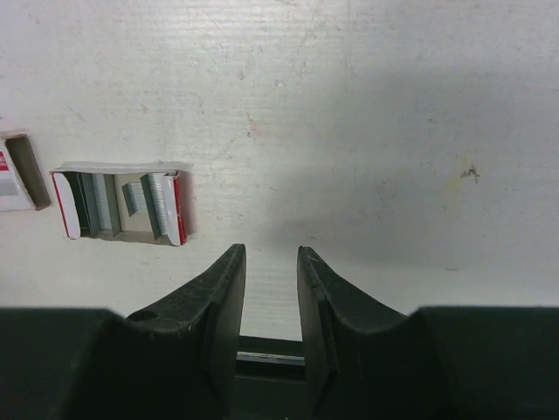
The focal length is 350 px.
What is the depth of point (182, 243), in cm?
17.9
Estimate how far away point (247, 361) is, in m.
0.221
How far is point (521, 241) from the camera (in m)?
0.162
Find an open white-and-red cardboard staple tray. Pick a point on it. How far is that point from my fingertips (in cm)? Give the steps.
Where the fingertips would meet: pixel (270, 252), depth: about 14.9 cm
Open white-and-red cardboard staple tray: pixel (65, 207), depth: about 18.0 cm
Forward = object depth - fingertip depth = 18.0 - 14.9 = 3.1 cm
Right of the fingertips: about -10.9 cm
Down from the fingertips: about -1.9 cm
Distance = sqrt(forward^2 + right^2 + down^2) = sqrt(3.1^2 + (-10.9)^2 + (-1.9)^2) = 11.5 cm
